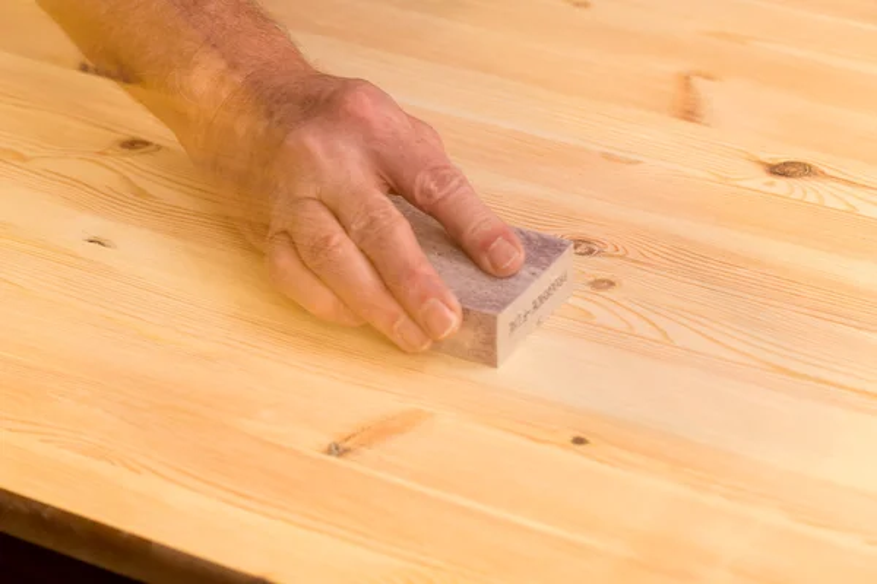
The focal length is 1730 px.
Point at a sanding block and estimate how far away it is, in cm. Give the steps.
Pixel: (493, 294)
Opposite edges: (390, 197), (548, 316)
Size in pixels = √((548 − 390)² + (316 − 197)²) = 198 px
Actual size ≈ 8.5 cm
Depth = focal length × actual size / size in pixels = 1730 × 8.5 / 198 = 74.3 cm
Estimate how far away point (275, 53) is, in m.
0.85
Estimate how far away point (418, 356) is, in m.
0.75
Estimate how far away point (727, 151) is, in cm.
88.1
